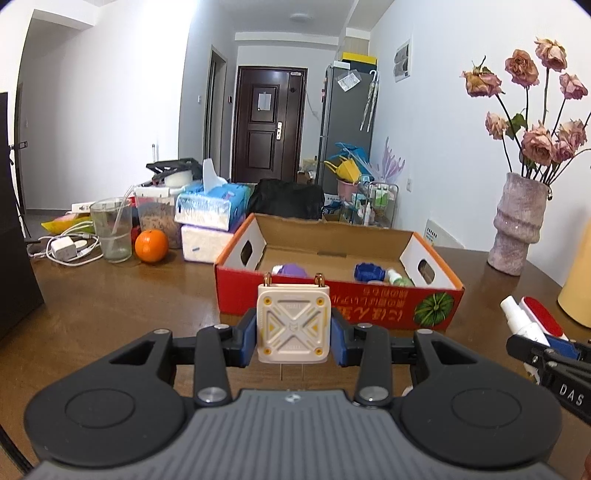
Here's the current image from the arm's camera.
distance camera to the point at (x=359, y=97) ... 266.1 centimeters
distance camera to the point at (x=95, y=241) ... 50.6 centimeters
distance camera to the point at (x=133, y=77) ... 209.4 centimeters
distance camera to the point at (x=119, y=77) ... 207.4 centimeters
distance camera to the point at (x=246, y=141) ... 449.9 centimeters
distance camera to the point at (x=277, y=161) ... 463.6 centimeters
